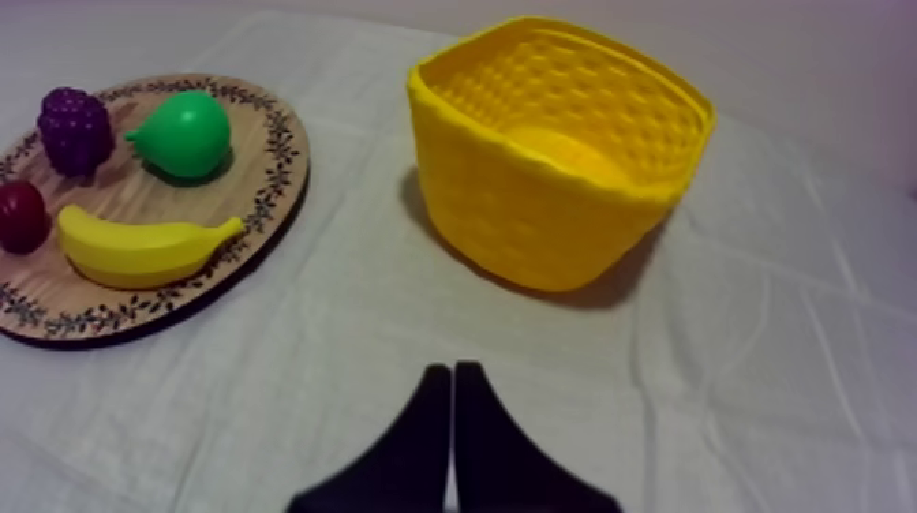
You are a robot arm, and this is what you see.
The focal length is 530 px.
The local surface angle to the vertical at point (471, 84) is 12°.
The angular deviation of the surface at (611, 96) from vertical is 7°.
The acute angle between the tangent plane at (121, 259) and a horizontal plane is 56°.
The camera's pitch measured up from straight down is 43°.
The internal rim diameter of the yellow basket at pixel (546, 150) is 209 millimeters.
